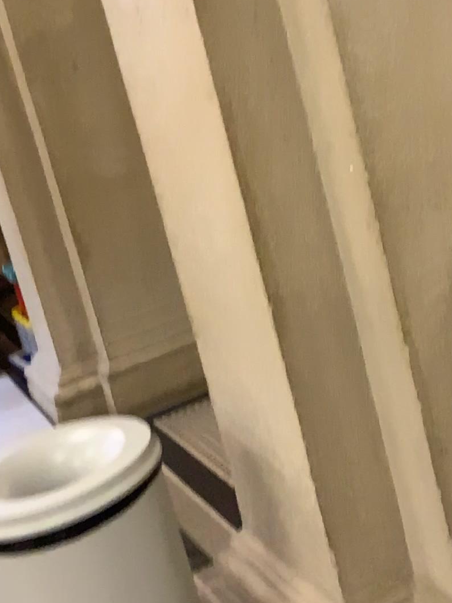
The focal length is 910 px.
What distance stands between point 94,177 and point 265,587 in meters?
2.40

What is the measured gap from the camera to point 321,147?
5.87 ft

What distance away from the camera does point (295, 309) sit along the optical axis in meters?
1.86

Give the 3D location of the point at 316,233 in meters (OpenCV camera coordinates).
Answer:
(0.19, -0.14, 1.86)

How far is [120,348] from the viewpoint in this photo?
169 inches

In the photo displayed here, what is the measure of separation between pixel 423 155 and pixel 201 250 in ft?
1.88

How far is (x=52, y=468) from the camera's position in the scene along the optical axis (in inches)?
83.1

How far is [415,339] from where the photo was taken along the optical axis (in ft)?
5.81

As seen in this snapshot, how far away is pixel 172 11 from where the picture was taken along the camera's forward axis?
1.76 meters

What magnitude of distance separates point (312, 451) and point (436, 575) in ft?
1.19

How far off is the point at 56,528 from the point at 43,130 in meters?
2.60

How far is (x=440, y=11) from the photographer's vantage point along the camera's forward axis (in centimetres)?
170

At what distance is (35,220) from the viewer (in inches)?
169

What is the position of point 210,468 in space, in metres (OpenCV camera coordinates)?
(-0.06, 0.62, 3.47)

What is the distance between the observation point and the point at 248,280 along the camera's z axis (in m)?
1.86

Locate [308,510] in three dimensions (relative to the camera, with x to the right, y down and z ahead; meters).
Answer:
(0.18, 0.44, 1.97)
